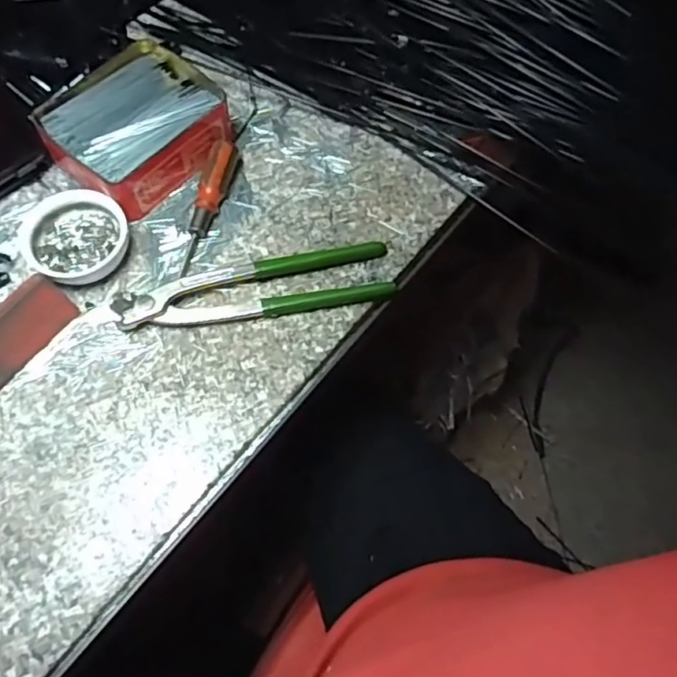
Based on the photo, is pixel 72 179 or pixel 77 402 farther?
pixel 72 179

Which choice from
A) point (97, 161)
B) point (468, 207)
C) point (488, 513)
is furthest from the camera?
point (488, 513)

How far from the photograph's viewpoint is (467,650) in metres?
0.331

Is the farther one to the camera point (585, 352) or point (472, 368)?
point (585, 352)

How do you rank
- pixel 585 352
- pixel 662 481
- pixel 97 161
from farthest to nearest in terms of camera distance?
pixel 585 352, pixel 662 481, pixel 97 161

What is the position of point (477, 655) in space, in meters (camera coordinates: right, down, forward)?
(0.069, 0.158, 0.320)

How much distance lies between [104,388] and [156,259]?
0.104 metres

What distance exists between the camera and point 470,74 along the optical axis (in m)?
0.514

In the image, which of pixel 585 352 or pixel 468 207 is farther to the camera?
pixel 585 352

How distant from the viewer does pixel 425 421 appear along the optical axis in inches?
41.02

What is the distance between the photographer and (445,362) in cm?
99.2

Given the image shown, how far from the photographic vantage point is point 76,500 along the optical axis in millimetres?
390

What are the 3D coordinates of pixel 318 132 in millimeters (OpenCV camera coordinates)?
(-17, -177, 520)

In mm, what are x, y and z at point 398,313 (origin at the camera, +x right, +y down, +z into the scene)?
(90, -39, 930)

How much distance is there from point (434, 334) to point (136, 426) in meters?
0.615

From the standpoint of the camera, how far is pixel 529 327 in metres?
1.287

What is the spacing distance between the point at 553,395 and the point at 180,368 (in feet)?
3.341

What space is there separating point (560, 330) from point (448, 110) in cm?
84.3

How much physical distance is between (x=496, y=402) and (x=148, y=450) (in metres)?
0.987

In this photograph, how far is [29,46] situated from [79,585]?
42.3 cm

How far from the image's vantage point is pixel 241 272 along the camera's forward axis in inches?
17.43

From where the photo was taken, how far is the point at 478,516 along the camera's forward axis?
0.550 meters

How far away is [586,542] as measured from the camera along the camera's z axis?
3.901 ft
